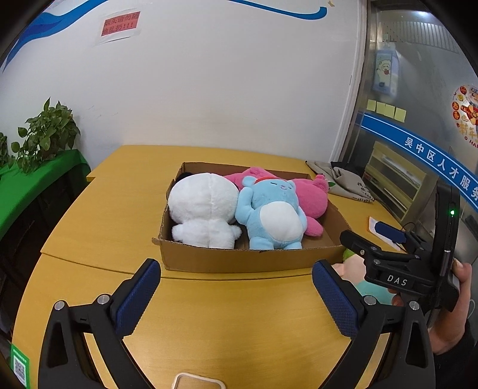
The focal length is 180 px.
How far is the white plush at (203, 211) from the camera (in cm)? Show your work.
Actual span ≈ 13.9 cm
Edges: (169, 214), (235, 209)
Span in the image = sqrt((235 - 169)^2 + (214 - 209)^2) = 66 px
Distance from the camera = focal length * actual span / span in the image = 180 * 13.9 / 66 = 37.9 cm
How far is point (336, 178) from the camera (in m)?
0.783
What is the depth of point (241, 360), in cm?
21.4
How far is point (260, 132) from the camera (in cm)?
95.2
